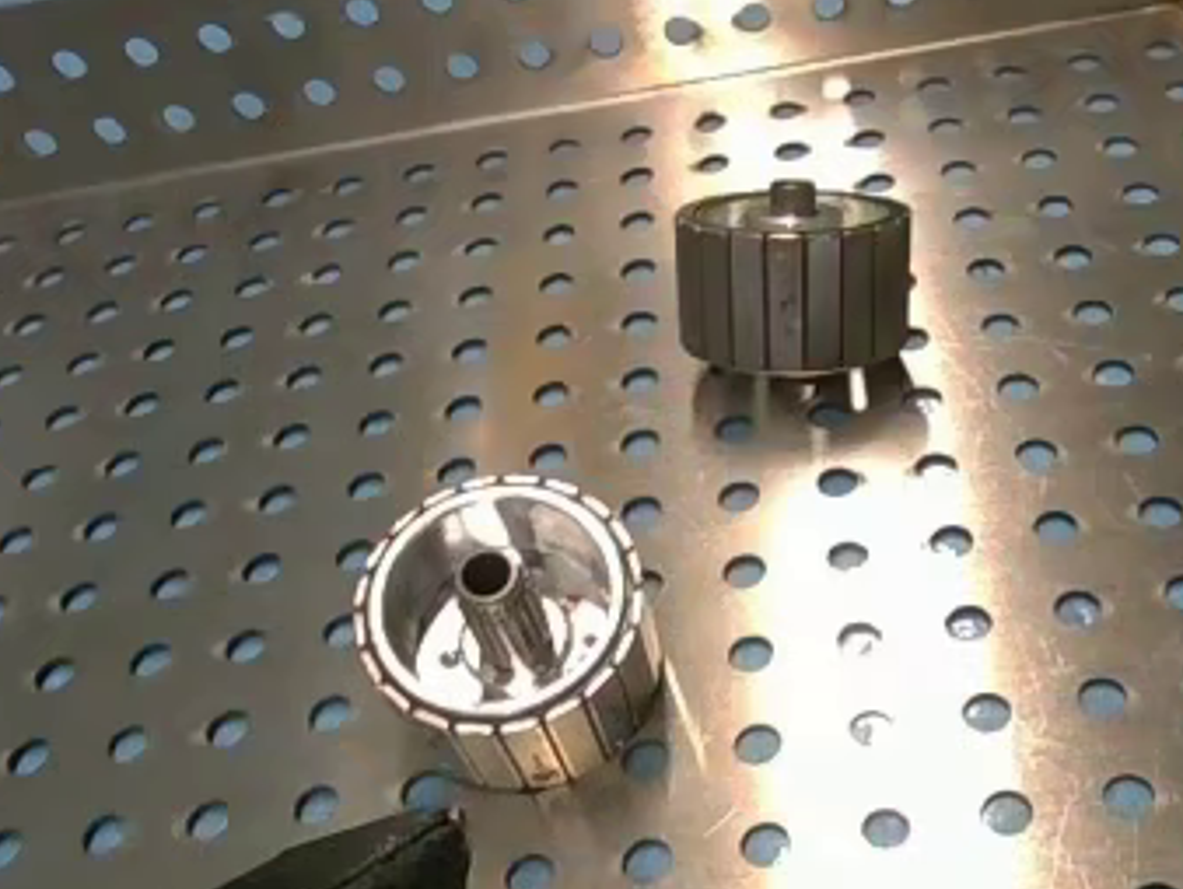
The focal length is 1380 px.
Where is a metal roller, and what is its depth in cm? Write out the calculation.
Position in the image: (792, 271)
Opposite edges: (680, 280), (908, 280)
Size in the image = 908 - 680 = 228 px
Actual size ≈ 3.6 cm
Depth = focal length * actual size / size in the image = 1380 * 3.6 / 228 = 21.8 cm
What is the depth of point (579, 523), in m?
0.183
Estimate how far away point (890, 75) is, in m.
0.277
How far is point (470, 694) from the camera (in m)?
0.178
